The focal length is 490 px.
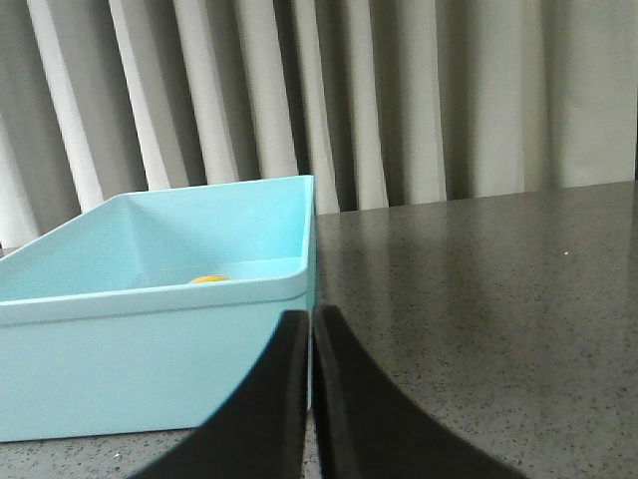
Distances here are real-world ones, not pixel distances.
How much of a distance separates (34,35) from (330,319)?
825mm

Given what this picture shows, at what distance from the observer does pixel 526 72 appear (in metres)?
0.733

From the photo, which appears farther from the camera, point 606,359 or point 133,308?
point 606,359

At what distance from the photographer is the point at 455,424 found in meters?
0.296

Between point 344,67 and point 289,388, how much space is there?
714 mm

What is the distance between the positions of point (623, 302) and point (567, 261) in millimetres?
95

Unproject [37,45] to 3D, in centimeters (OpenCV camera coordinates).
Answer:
(-42.7, -26.0, 74.5)

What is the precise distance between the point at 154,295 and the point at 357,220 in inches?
19.24

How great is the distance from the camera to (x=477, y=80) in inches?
29.36

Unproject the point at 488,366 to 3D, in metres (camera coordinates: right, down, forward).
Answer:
(0.119, 0.105, 0.347)

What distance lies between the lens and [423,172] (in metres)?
0.789

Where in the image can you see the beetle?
(210, 279)

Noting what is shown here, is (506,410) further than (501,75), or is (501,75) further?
(501,75)

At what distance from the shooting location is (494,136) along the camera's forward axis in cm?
76.5

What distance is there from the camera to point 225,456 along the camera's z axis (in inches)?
2.44

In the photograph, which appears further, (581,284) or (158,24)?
(158,24)

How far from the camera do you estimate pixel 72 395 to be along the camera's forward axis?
0.991 ft

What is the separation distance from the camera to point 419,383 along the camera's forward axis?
33.7cm
